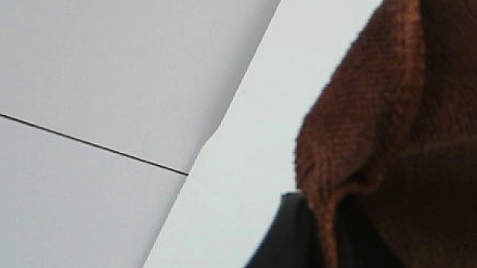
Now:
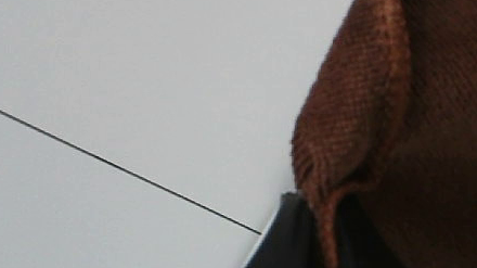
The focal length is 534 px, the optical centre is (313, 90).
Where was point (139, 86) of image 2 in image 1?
[48, 41]
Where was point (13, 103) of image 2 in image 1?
out of view
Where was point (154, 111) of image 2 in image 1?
[68, 66]
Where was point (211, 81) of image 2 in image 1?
[126, 32]
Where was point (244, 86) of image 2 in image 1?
[160, 34]
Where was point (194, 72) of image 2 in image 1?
[106, 23]
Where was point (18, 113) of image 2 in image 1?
out of view
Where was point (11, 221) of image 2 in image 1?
out of view
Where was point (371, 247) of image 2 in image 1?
on the gripper
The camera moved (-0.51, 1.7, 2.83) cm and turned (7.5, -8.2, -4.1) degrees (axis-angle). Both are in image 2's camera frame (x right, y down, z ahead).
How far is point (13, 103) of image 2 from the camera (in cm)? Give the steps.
Same point in image 1: out of view, so can't triangulate
Depth by eye ≈ 67.0 cm
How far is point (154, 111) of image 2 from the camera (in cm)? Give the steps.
Same point in image 1: (68, 66)
Lens distortion: small
With the camera's turn undone = (68, 66) rotated by (-7.5, 8.2, 4.1) degrees = (155, 122)
Shift in y = 122 − 111 = 11 px
Pixels from centre = 122 − 90 = 32 px
Depth = (focal length × move down − pixels from centre × move ahead) / shift = (534 × 1.7 − 32 × 2.83) / 11 = (907.8 − 90.56) / 11 = 817.24 / 11 = 74.3 cm
